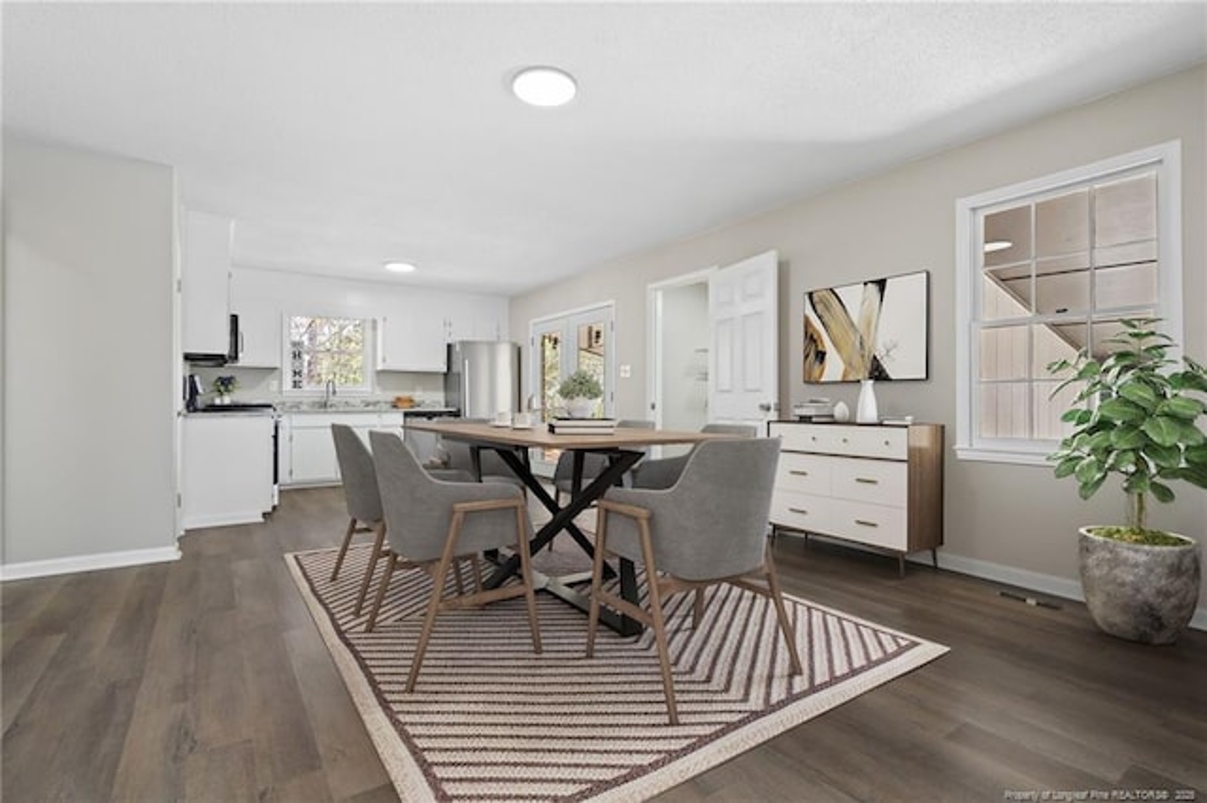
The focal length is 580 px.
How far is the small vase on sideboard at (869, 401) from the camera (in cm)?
352.9
